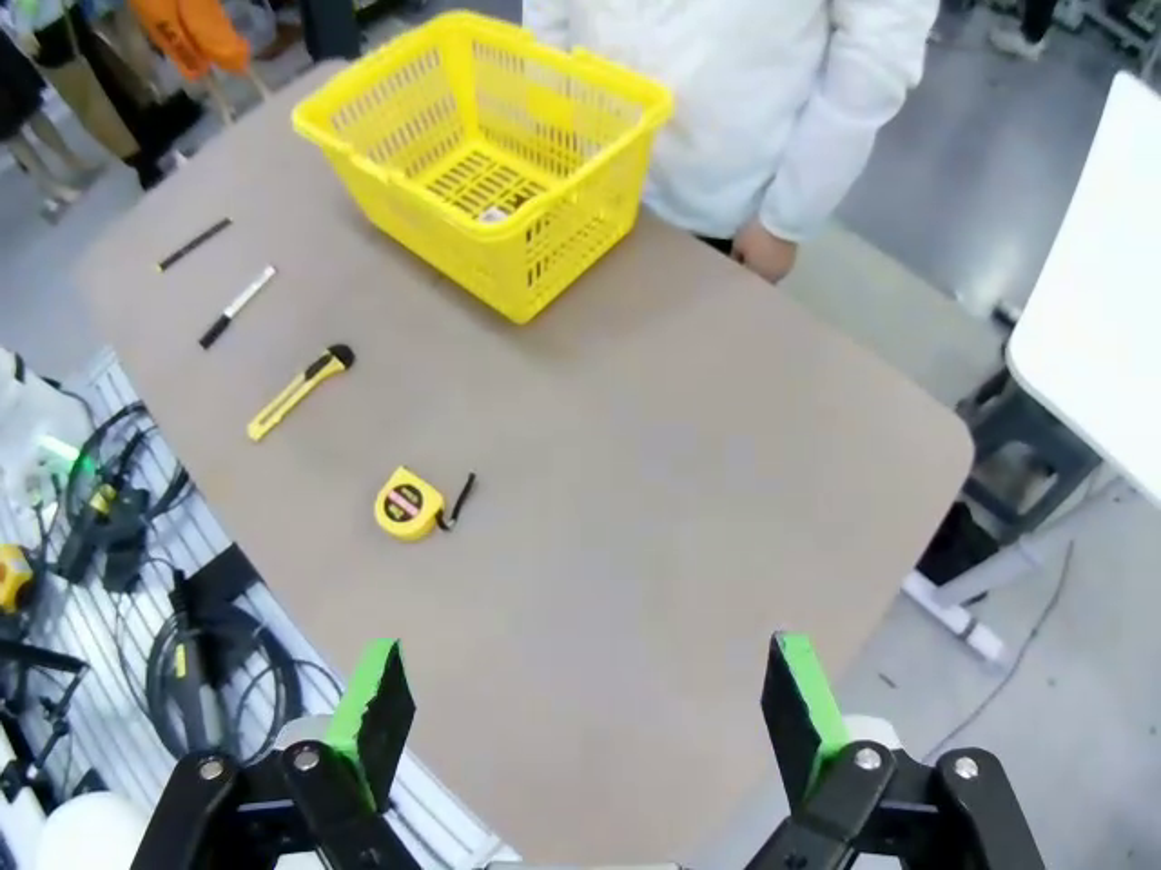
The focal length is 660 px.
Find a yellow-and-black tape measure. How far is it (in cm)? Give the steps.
Pixel: (414, 501)
Endpoints: (378, 501), (460, 509)
Apparent size = √((460 - 378)² + (509 - 501)²) = 82 px
True size ≈ 7.7 cm
Distance from the camera = focal length · true size / apparent size = 660 · 7.7 / 82 = 62.0 cm
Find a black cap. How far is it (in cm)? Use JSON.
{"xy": [240, 303], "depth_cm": 73.5}
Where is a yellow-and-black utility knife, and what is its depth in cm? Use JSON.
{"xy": [300, 390], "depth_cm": 66.8}
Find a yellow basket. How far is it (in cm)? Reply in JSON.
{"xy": [481, 153], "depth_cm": 80.8}
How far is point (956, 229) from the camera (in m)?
1.893
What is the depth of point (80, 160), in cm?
242.0
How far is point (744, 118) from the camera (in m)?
0.671
